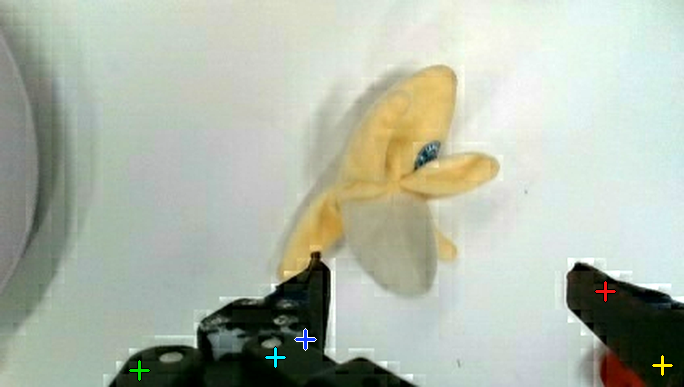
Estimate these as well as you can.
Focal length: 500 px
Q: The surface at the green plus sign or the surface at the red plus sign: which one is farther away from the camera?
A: The surface at the red plus sign
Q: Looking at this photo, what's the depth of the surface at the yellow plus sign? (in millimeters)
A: Roughly 118 mm
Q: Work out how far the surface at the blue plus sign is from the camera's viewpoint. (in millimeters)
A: Roughly 108 mm
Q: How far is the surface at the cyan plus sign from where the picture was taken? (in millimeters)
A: Roughly 96 mm
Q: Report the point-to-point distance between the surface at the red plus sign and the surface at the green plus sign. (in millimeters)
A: Roughly 123 mm
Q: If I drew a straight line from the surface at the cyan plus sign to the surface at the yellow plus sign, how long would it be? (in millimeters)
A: Roughly 92 mm
